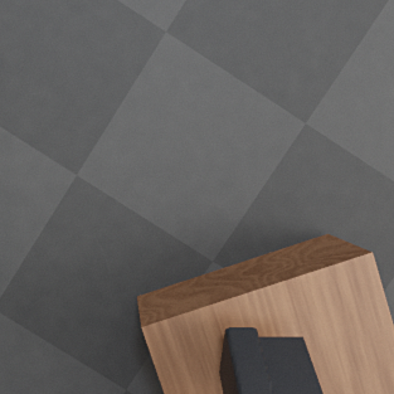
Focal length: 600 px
Depth reading at the point at (30, 225) (inches)? Answer: The point at (30, 225) lies at roughly 6.0 in from the camera.
Depth reading at the block at (346, 361) (inches)? Answer: The block at (346, 361) lies at roughly 5.4 in from the camera.
Depth reading at the point at (272, 222) (inches)? Answer: The point at (272, 222) lies at roughly 6.3 in from the camera.
Depth reading at the point at (13, 176) (inches)? Answer: The point at (13, 176) lies at roughly 5.9 in from the camera.
Depth reading at the point at (13, 253) (inches)? Answer: The point at (13, 253) lies at roughly 6.0 in from the camera.
Depth reading at the point at (66, 208) (inches)? Answer: The point at (66, 208) lies at roughly 6.0 in from the camera.
